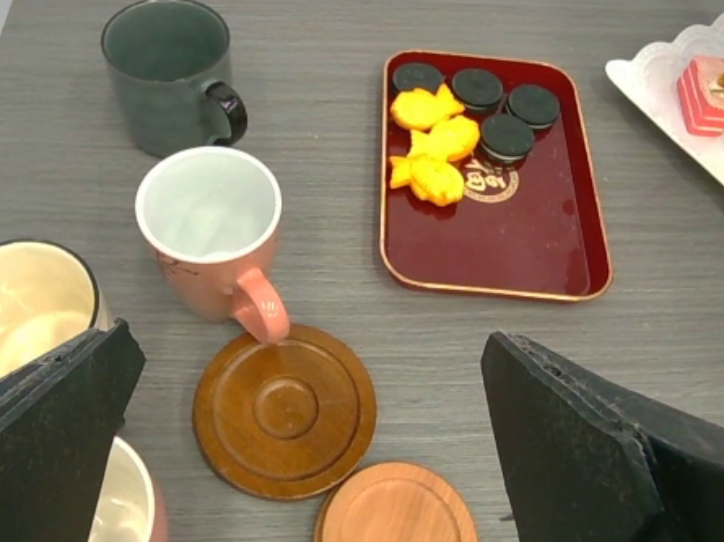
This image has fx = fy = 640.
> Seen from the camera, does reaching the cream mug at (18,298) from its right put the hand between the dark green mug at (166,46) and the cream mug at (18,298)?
Yes.
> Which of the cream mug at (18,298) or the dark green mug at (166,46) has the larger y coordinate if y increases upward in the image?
The dark green mug.
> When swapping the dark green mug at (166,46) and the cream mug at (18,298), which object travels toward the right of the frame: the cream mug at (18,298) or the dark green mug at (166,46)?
The cream mug.
